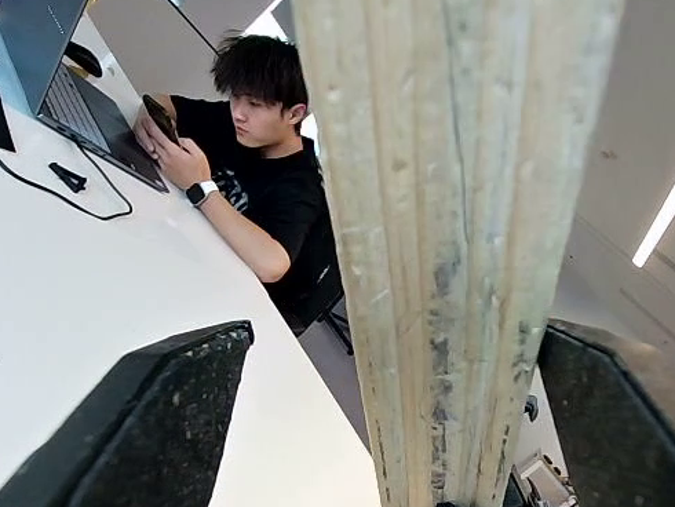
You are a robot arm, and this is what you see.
<question>What's the distance to the long leg seen at <462, 223> from the camera position, in inches?</question>
<answer>2.7</answer>
<question>Please determine whether the laptop seen at <58, 28> is closer to the camera than the spot at pixel <186, 393>. Write 1 for yes and 0 for no.</question>
<answer>0</answer>
<question>Which is more close to camera, the spot at pixel <40, 215> or the spot at pixel <463, 415>?</question>
<answer>spot at pixel <463, 415></answer>
